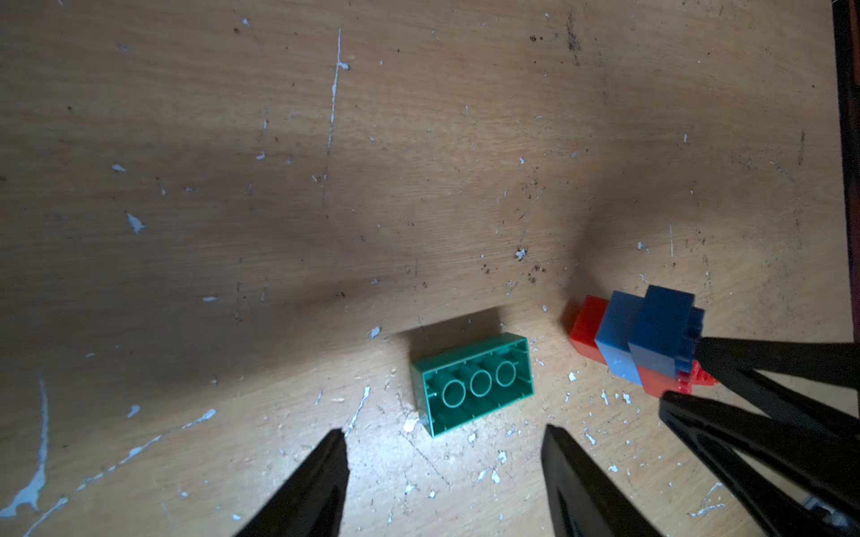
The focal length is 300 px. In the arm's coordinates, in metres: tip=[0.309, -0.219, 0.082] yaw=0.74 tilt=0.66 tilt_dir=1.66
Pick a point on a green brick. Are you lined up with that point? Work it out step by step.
Green brick: at (473, 379)
Going straight down, the gripper lands at: (382, 378)
Error right in the image ≈ 0.045 m
Error up in the image ≈ -0.001 m
Image right, in the arm's axes = (cos(yaw), sin(yaw)) = (cos(0.74), sin(0.74)) = (0.738, 0.674)
Image up, in the arm's axes = (-sin(yaw), cos(yaw)) = (-0.674, 0.738)
Move = error right · image right + error up · image up = 0.045 · (0.738, 0.674) + (-0.001) · (-0.674, 0.738) = (0.034, 0.030) m
Goal = tip + move = (0.309, -0.219) + (0.034, 0.030) = (0.343, -0.189) m
Length of the move = √(0.034² + 0.030²) = 0.045 m
Lined up (within 0.02 m)? 0.045 ≥ 0.02, so no
